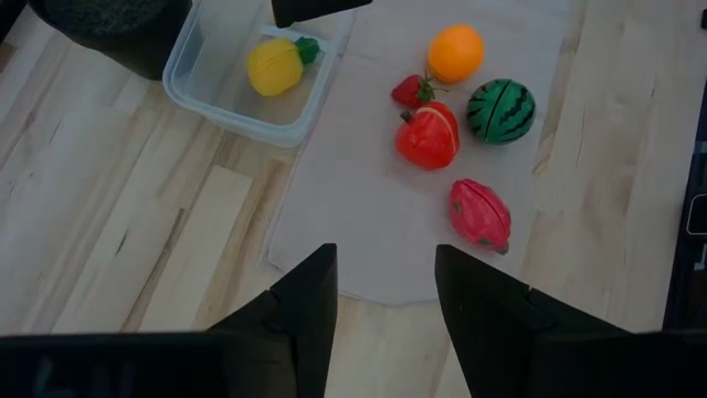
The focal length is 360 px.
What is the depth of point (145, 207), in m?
0.345
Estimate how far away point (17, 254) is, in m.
0.330
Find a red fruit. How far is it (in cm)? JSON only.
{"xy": [430, 136], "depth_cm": 32.4}
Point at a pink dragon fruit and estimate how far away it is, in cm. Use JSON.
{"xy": [481, 213], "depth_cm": 31.9}
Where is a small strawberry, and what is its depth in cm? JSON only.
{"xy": [411, 91], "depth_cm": 35.5}
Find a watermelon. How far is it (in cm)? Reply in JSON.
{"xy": [499, 110], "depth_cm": 32.2}
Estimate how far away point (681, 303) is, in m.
0.357
